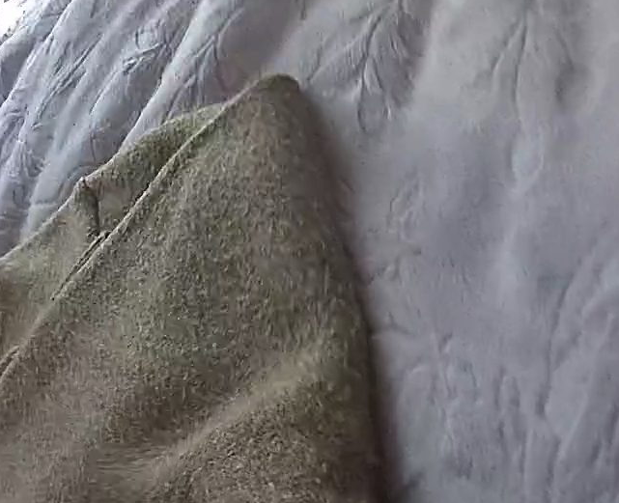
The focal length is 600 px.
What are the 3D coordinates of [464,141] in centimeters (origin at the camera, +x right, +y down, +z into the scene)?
(3.6, -2.6, 13.1)

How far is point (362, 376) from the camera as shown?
115mm

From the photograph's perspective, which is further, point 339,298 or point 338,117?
point 338,117

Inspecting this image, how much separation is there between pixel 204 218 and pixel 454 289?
0.234 feet

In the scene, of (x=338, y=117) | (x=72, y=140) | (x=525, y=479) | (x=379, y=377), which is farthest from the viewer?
(x=72, y=140)

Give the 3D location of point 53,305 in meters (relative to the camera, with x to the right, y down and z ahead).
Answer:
(-0.088, 0.016, 0.189)

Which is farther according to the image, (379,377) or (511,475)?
(379,377)

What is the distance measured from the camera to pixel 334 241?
0.451ft

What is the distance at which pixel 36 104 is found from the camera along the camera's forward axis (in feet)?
0.996

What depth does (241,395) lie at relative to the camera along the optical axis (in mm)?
125

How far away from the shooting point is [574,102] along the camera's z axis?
11.3 cm

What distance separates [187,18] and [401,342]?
0.182 m

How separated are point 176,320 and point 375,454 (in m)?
0.065

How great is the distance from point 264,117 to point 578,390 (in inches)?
4.39

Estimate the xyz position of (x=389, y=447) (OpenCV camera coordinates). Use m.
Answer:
(0.016, 0.036, 0.106)

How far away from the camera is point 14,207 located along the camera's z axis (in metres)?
0.273

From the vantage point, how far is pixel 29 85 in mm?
322

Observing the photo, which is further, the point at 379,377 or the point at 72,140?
the point at 72,140

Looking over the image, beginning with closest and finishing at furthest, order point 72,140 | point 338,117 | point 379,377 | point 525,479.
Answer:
point 525,479 < point 379,377 < point 338,117 < point 72,140

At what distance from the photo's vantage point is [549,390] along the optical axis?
0.303 ft

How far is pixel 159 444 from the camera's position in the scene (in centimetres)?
13.5

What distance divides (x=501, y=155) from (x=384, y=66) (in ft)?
0.171

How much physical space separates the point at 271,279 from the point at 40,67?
10.60 inches
